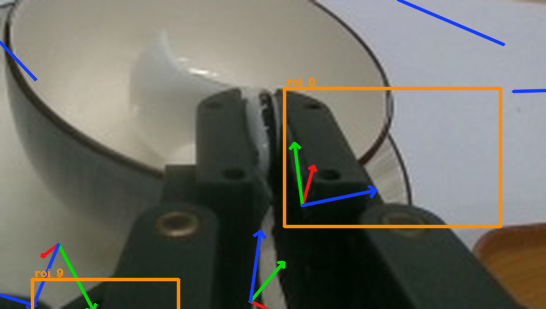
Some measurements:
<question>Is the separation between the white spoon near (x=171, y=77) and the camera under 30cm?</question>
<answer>Yes</answer>
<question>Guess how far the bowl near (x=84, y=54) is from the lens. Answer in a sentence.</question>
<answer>The bowl near (x=84, y=54) appears at a camera distance of 17.5cm.</answer>
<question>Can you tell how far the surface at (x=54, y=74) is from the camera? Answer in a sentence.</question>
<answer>The distance from the camera to the surface at (x=54, y=74) is 16.1cm.</answer>
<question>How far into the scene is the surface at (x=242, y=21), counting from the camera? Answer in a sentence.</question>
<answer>From the viewpoint of this photo, the surface at (x=242, y=21) is 20.3cm away.</answer>
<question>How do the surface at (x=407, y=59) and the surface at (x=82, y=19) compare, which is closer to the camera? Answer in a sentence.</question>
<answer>Comparing how far the surface at (x=407, y=59) and the surface at (x=82, y=19) are from the camera, the nearer is the surface at (x=82, y=19).</answer>
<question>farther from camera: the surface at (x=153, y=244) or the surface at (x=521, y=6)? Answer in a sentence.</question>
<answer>Between the surface at (x=153, y=244) and the surface at (x=521, y=6), the greater distance from the camera belongs to the surface at (x=521, y=6).</answer>
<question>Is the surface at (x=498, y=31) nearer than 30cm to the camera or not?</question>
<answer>No</answer>
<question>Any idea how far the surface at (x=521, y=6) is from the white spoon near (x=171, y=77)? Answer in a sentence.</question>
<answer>The estimated distance from the white spoon near (x=171, y=77) to the surface at (x=521, y=6) is 40.2cm.</answer>
